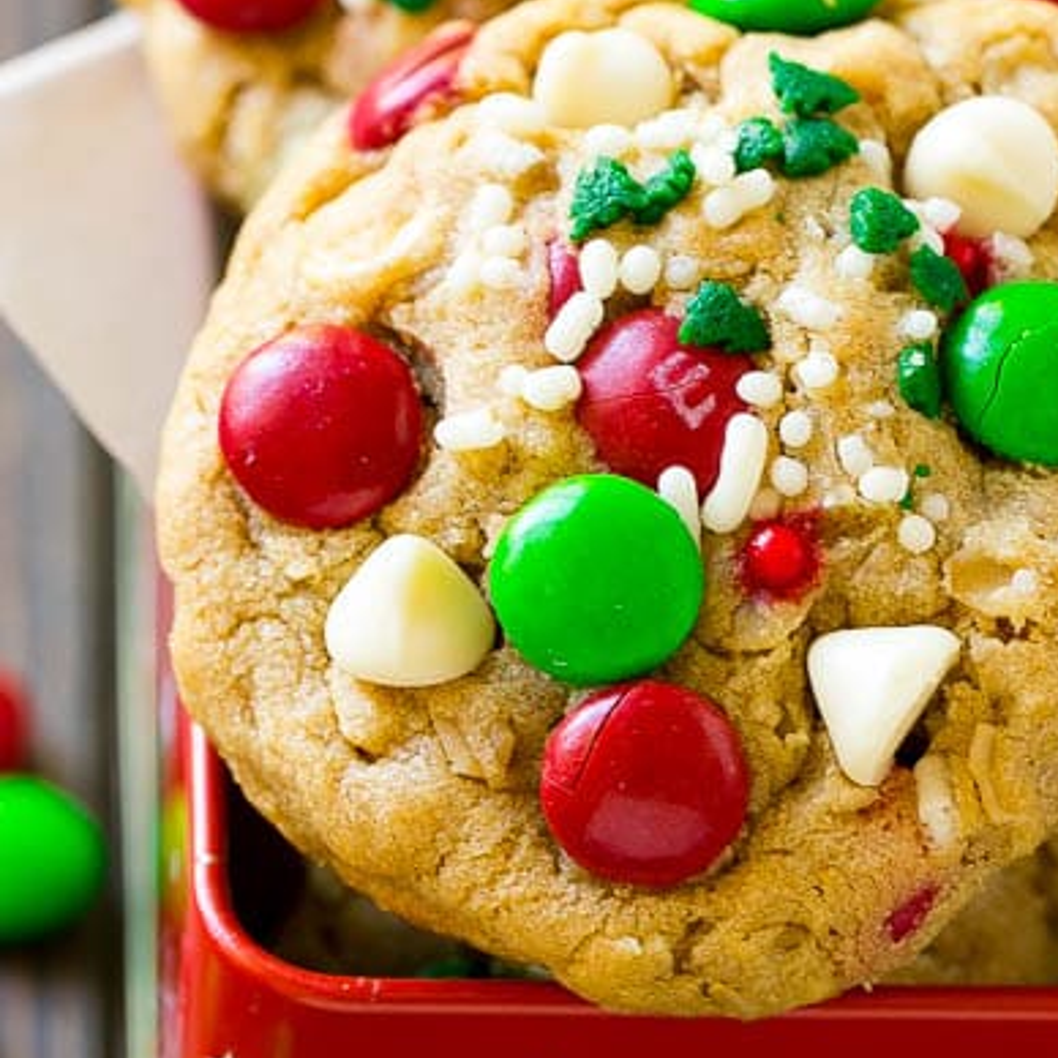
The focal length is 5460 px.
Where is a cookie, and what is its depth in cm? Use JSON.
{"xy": [718, 473], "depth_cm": 34.8}
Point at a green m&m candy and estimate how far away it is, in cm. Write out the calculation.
Position in the image: (595, 579)
Edge pixels: (489, 576), (699, 582)
Apparent span = √((699 − 489)² + (582 − 576)²) = 210 px
Physical span ≈ 1.3 cm
Depth = focal length × physical span / apparent span = 5460 × 1.3 / 210 = 33.8 cm
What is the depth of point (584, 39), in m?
0.362
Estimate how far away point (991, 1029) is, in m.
0.351
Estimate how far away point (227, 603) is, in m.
0.351
